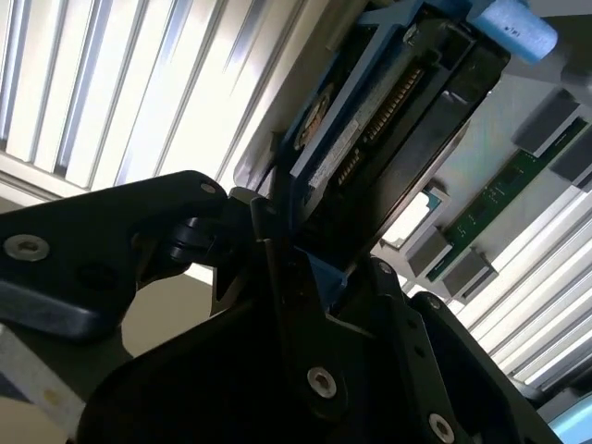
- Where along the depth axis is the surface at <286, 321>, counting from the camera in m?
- 0.075 metres
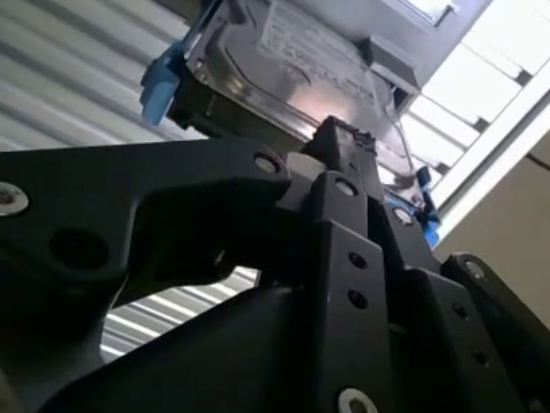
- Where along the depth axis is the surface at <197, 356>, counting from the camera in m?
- 0.073 metres
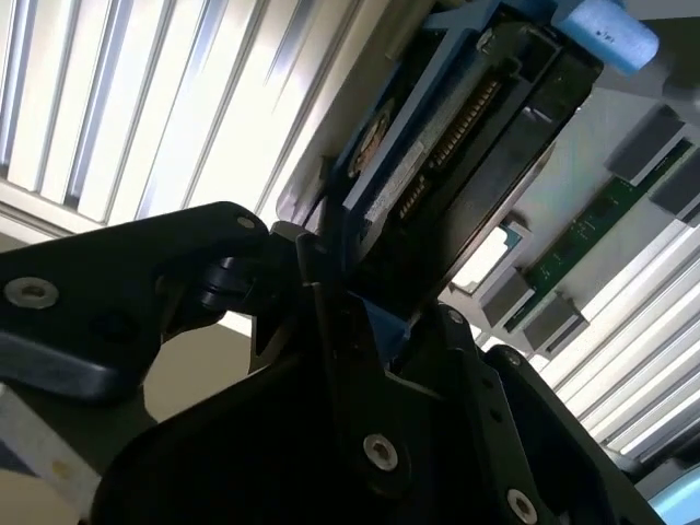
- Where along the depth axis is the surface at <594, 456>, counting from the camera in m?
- 0.086 metres
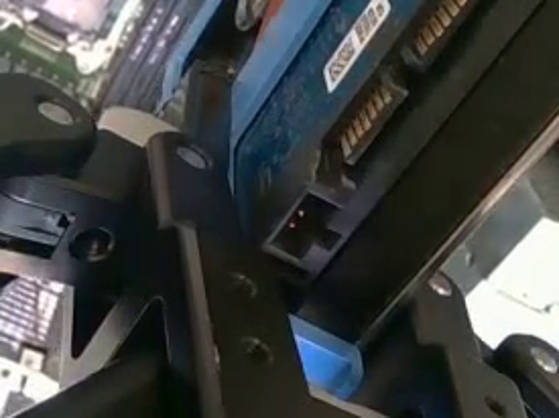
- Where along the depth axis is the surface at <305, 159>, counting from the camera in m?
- 0.115 metres
